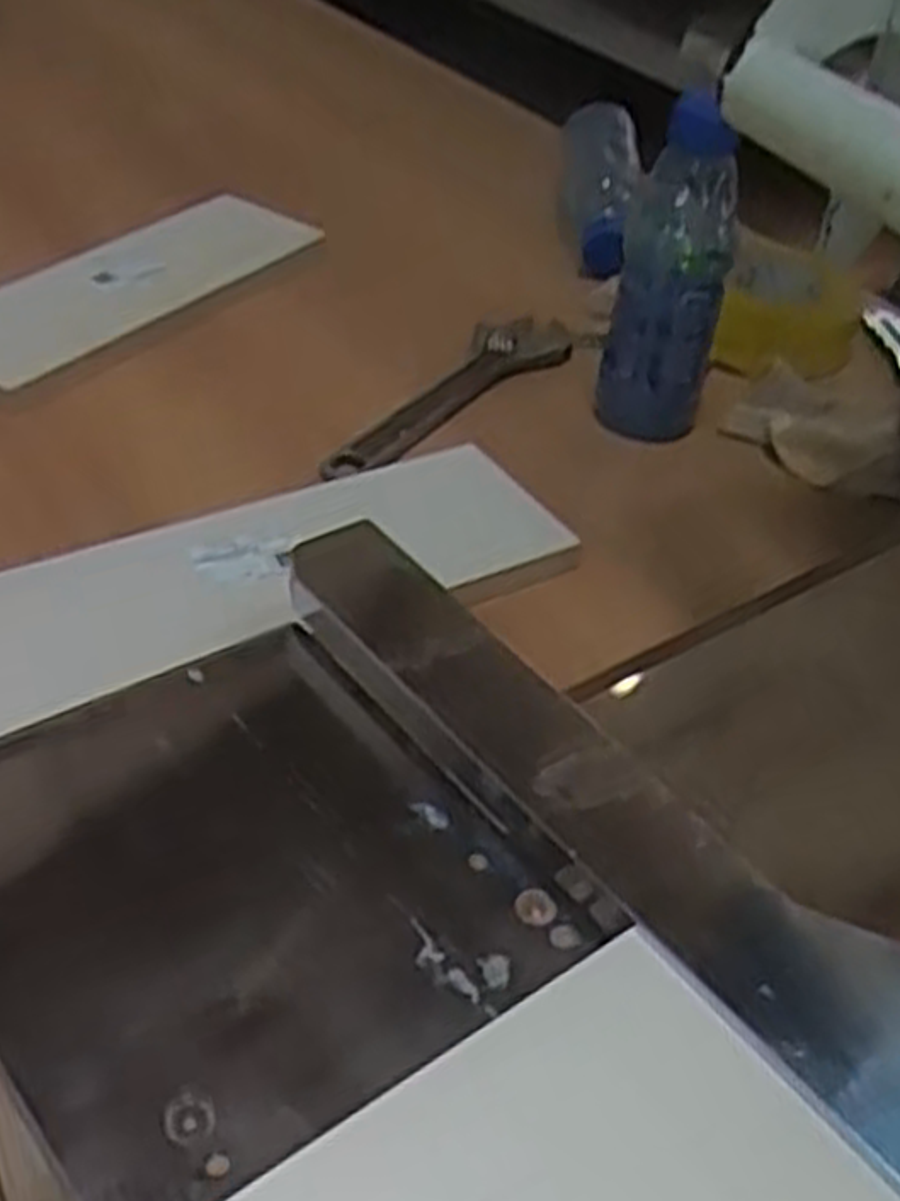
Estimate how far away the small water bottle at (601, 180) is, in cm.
101.0
